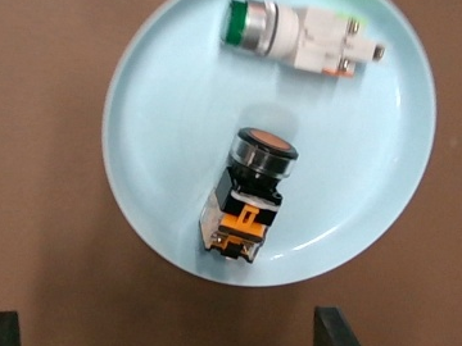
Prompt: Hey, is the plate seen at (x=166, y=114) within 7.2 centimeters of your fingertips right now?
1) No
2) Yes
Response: 1) No

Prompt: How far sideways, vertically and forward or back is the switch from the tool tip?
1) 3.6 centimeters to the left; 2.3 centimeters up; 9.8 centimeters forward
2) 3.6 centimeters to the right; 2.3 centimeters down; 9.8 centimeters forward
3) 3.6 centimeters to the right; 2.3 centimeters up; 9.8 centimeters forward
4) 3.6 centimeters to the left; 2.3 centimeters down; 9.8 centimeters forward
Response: 3) 3.6 centimeters to the right; 2.3 centimeters up; 9.8 centimeters forward

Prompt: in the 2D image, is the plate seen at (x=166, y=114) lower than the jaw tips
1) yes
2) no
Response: 2) no

